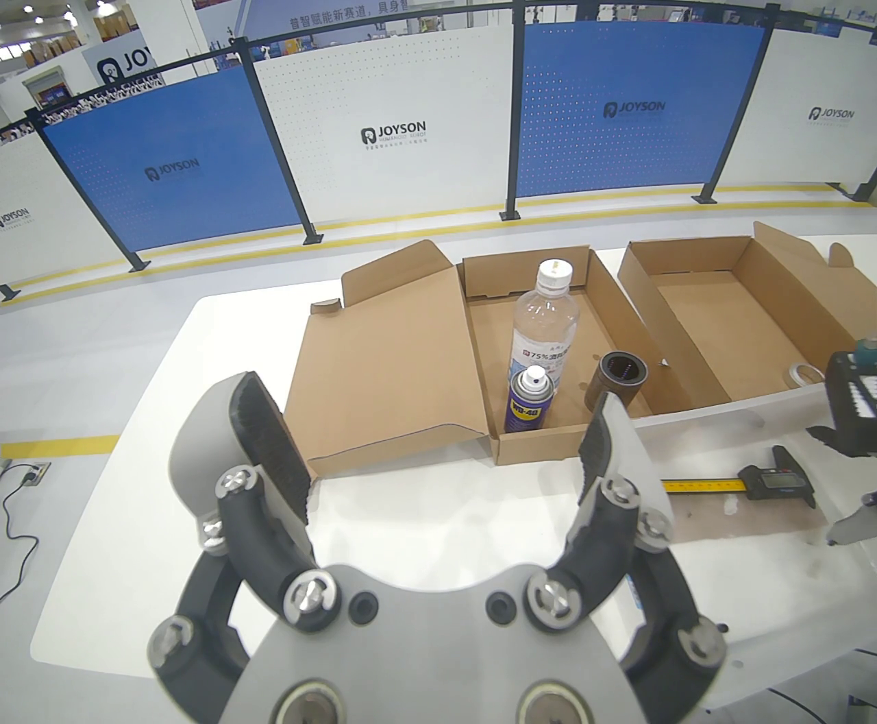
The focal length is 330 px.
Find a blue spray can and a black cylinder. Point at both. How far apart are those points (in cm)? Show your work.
Blue spray can: at (527, 404), depth: about 32.5 cm
Black cylinder: at (616, 380), depth: about 34.9 cm
Difference in the image plane: about 10.6 cm
Depth difference = 34.9 - 32.5 = 2.4 cm
Distance = sqrt(difference in the image plane^2 + depth difference^2) = sqrt(10.6^2 + 2.4^2) = 10.9 cm
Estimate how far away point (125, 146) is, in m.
1.926
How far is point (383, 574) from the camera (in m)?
0.320
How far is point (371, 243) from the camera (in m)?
2.299
